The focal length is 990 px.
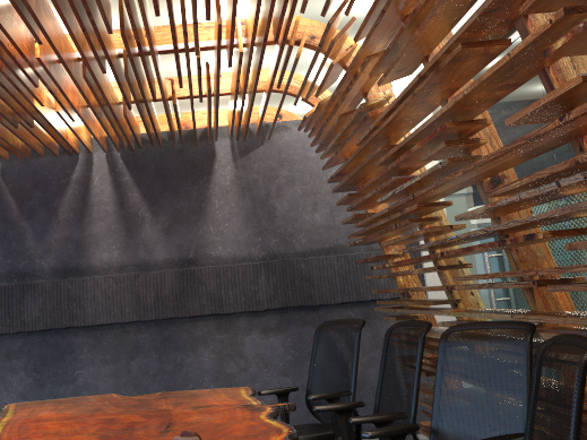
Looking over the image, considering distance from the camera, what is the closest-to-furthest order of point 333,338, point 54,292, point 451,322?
point 451,322 → point 333,338 → point 54,292

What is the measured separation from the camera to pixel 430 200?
604 cm

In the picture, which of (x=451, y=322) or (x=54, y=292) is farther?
(x=54, y=292)

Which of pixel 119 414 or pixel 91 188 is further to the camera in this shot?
pixel 91 188

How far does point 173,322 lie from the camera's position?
9.78 meters

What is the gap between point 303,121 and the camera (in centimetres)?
833

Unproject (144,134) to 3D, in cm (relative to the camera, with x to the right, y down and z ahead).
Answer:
(-149, -84, 989)

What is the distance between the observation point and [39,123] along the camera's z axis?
25.8 feet

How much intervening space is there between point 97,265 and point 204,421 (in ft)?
14.8

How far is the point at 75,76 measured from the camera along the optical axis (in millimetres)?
6414

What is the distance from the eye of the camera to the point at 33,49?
19.8 feet

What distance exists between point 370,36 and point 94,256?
17.3ft

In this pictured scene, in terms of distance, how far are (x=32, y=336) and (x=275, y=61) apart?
4.32 m

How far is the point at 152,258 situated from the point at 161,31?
11.8ft

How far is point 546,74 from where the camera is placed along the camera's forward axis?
3730 millimetres

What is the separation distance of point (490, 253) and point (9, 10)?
485 cm

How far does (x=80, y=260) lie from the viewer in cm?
975

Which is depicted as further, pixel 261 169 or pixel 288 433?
pixel 261 169

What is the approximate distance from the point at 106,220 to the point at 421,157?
5.20 meters

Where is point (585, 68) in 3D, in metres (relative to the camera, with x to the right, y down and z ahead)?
(1.07, -0.56, 3.72)

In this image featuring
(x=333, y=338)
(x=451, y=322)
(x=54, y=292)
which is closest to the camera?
(x=451, y=322)

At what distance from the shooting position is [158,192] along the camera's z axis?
9.87 m

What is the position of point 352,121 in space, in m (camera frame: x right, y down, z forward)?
(0.39, -0.65, 6.68)
